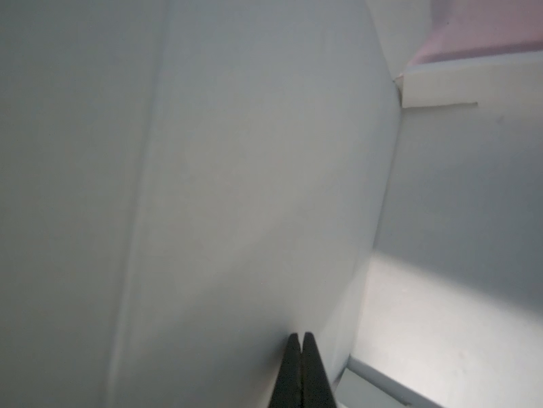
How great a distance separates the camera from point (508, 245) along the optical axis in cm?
11.8

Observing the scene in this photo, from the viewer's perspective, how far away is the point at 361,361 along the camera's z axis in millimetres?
160

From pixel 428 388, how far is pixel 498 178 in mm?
132

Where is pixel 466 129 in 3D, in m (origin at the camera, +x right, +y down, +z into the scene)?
(0.125, -0.045, 0.135)

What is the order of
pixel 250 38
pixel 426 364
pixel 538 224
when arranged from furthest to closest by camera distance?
pixel 426 364 → pixel 538 224 → pixel 250 38

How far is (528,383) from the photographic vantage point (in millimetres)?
106

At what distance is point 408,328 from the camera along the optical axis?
144mm

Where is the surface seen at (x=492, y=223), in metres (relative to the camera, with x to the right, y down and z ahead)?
(0.134, 0.011, 0.123)

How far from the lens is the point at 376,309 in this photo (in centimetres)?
15.8

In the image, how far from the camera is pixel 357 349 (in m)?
0.163

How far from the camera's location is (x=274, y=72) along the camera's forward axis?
5.8cm

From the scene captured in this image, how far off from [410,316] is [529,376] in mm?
63

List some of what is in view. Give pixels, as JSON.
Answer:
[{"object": "wall", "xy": [249, 177]}]

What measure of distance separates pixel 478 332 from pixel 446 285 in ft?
0.095

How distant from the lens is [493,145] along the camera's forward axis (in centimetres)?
12.6

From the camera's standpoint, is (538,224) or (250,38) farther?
(538,224)

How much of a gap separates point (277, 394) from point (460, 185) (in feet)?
0.501

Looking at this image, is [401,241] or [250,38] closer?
[250,38]
